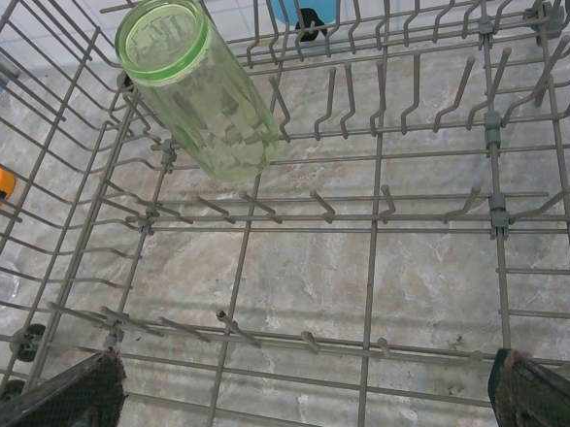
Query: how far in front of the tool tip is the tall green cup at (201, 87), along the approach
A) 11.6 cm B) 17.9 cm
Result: B
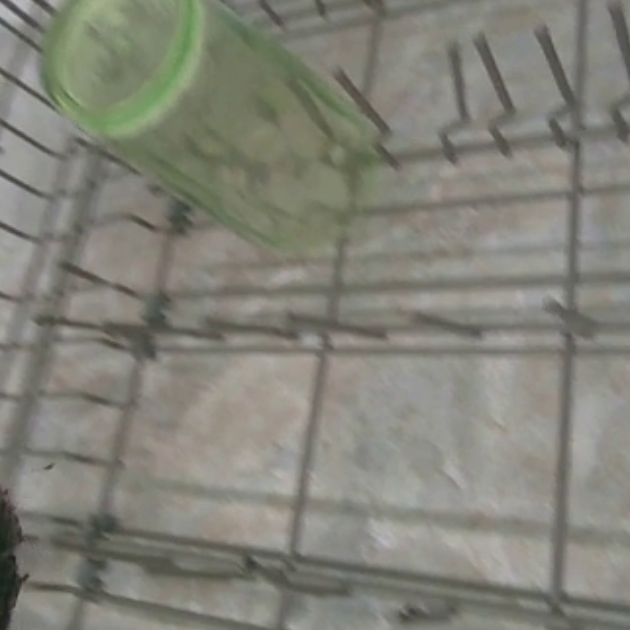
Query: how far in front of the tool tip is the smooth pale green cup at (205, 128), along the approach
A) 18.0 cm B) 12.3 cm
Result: A
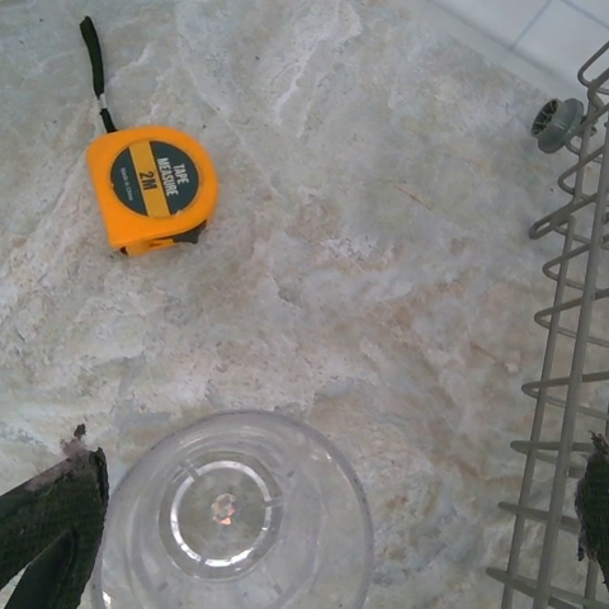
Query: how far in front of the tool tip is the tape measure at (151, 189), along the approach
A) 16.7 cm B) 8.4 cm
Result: A
